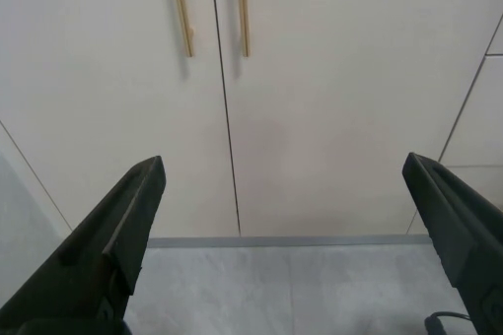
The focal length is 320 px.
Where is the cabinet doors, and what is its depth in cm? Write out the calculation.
Position in the image: (343, 107)
Edge pixels: (230, 117), (455, 117)
Apparent span = 455 - 230 = 225 px
Real span ≈ 39.6 cm
Distance from the camera = focal length · real span / apparent span = 320 · 39.6 / 225 = 56.3 cm
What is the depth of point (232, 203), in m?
0.69
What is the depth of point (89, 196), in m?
0.69
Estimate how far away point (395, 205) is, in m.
0.70
